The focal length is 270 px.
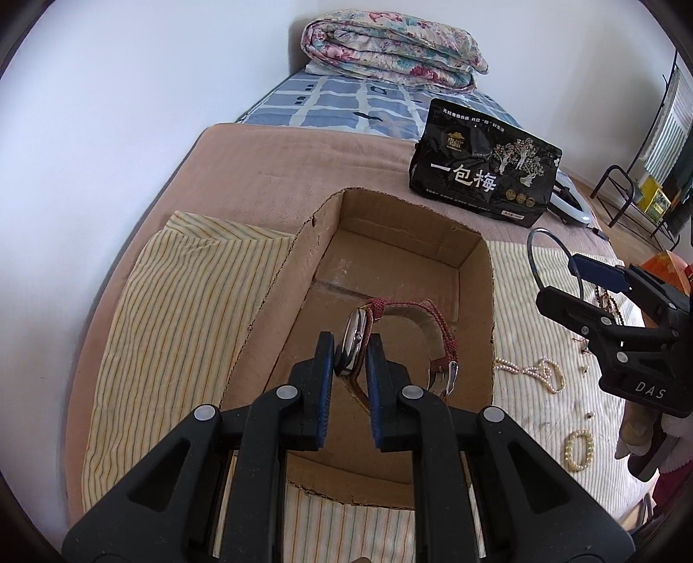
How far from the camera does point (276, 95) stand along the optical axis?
0.665 metres

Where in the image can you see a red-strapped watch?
(409, 329)

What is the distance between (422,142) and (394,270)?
0.191m

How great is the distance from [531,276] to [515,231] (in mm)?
97

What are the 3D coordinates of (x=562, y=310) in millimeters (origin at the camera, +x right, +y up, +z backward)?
(123, -21, -115)

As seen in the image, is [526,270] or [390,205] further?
[526,270]

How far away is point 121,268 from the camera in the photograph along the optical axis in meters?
0.246

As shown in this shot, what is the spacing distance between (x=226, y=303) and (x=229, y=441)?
0.196m

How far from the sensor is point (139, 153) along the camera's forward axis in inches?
10.46

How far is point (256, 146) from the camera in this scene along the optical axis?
41.3 cm

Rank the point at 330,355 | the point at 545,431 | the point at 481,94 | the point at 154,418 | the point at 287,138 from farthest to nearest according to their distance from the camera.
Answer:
the point at 481,94 → the point at 287,138 → the point at 545,431 → the point at 154,418 → the point at 330,355

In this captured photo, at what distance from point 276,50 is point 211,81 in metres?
0.428

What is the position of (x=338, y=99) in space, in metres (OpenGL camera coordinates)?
(-0.026, 0.496, -0.650)

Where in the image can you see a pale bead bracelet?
(578, 451)

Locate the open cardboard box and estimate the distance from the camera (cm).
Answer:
[277,286], 19.6 cm

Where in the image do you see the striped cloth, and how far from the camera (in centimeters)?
(173, 303), 23.0 centimeters

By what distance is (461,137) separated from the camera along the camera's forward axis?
1.040ft

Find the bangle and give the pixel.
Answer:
(535, 269)

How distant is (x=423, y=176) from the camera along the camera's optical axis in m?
0.362

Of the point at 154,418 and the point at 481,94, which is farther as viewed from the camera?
the point at 481,94

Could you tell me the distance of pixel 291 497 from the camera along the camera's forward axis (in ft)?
0.500

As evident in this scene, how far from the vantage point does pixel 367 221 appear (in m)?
0.295
